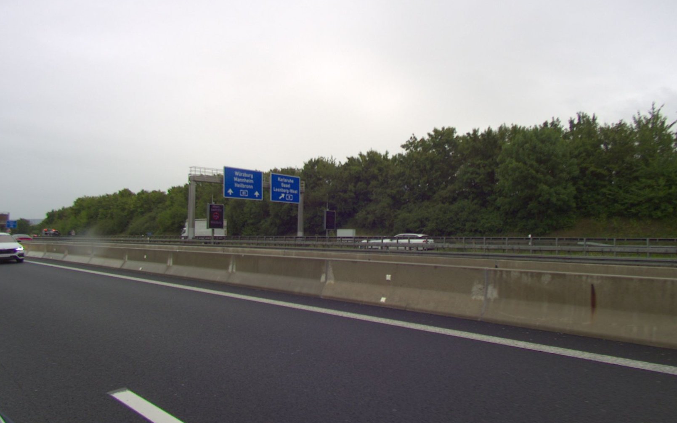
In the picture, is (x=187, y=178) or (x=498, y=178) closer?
(x=498, y=178)

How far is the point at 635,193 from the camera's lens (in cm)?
3695

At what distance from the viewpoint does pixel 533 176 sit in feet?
123

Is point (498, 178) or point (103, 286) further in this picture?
point (498, 178)

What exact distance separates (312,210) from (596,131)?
35816 mm

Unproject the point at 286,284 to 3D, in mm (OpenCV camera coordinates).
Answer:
(-1191, 1642, 9616)

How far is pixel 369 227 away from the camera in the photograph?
5498 cm

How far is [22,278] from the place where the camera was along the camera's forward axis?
13.5 meters

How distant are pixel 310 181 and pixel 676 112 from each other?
44.6m

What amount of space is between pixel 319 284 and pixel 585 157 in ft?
131

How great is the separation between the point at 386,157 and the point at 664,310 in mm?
57095

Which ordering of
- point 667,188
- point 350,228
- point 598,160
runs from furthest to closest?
point 350,228
point 598,160
point 667,188

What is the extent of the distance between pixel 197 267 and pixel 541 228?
36.2 metres

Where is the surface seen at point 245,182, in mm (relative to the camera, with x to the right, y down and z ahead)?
(-11021, -3325, 50257)

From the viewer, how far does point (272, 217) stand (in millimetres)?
65803

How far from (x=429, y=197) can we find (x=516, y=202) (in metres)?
14.0

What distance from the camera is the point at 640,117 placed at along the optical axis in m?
39.6

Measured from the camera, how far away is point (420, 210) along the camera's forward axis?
1976 inches

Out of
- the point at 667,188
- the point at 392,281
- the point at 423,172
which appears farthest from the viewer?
the point at 423,172

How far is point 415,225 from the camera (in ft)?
160

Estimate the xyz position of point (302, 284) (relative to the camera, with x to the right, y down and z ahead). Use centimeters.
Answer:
(-79, 157, 928)

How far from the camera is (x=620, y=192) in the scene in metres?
37.6

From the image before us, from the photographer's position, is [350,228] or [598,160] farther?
[350,228]
